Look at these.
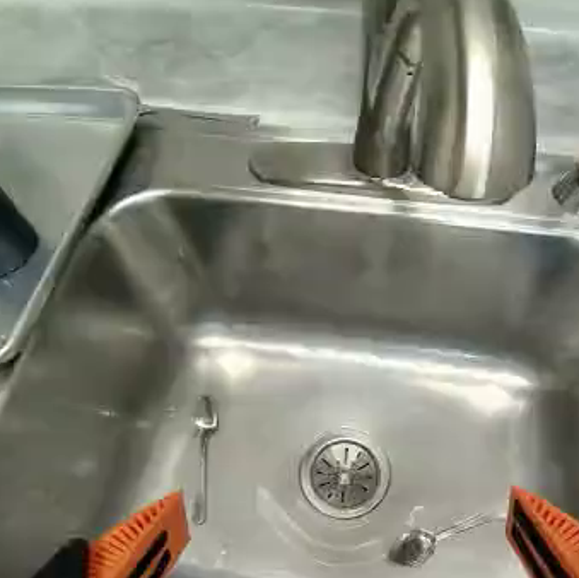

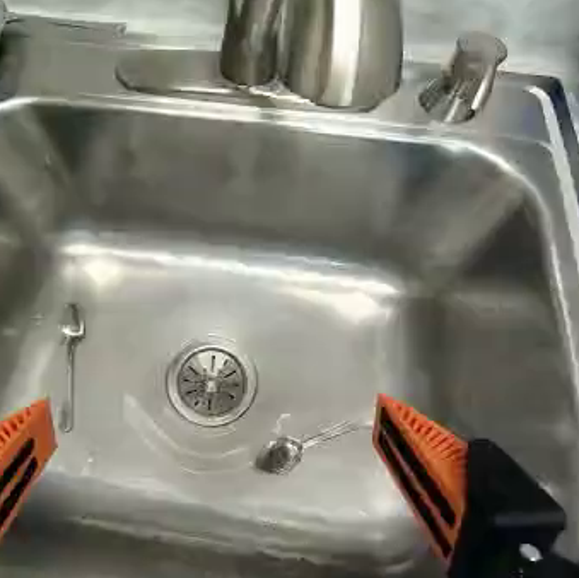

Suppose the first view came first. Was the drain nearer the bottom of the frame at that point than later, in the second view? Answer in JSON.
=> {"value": "yes"}
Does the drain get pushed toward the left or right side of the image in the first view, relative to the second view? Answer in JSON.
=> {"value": "right"}
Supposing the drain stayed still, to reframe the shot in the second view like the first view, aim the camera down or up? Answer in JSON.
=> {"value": "up"}
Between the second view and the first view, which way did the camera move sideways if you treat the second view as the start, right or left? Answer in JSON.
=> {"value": "left"}
